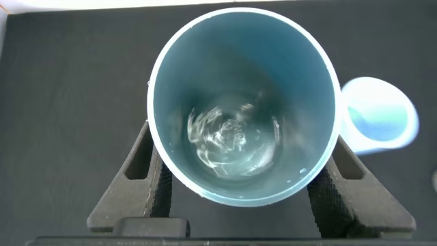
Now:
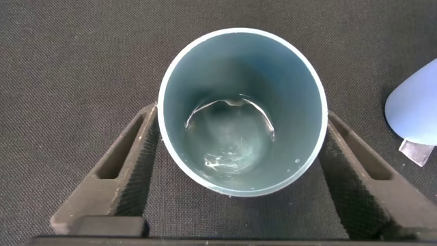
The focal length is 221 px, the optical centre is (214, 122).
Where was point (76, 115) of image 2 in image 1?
[120, 135]
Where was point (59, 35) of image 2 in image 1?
[110, 85]
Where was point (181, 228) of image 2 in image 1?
[184, 207]
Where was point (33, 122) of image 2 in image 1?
[93, 139]
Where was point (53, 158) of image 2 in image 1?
[105, 162]
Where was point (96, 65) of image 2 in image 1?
[134, 105]
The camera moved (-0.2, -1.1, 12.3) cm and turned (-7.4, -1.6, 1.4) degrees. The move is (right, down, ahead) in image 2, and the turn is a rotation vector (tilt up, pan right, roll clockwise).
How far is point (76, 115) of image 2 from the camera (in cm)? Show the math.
Same point in image 1: (120, 135)
Lens distortion: small
With the camera's turn undone = (120, 135) rotated by (7.4, 1.6, -1.4) degrees = (127, 109)
Parallax in x = 127 - 76 = 51 px
Pixels from centre = 127 - 214 = -87 px
Depth = (focal length * move right - pixels from centre * move ahead) / parallax = (221 * (-0.2) - (-87) * 12.3) / 51 = (-44.2 - (-1070.1)) / 51 = 1025.9 / 51 = 20.1 cm
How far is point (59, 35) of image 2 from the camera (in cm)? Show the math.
Same point in image 1: (110, 85)
Lens distortion: small
With the camera's turn undone = (110, 85) rotated by (7.4, 1.6, -1.4) degrees = (113, 58)
Parallax in x = 113 - 59 = 54 px
Pixels from centre = 113 - 214 = -101 px
Depth = (focal length * move right - pixels from centre * move ahead) / parallax = (221 * (-0.2) - (-101) * 12.3) / 54 = (-44.2 - (-1242.3)) / 54 = 1198.1 / 54 = 22.2 cm
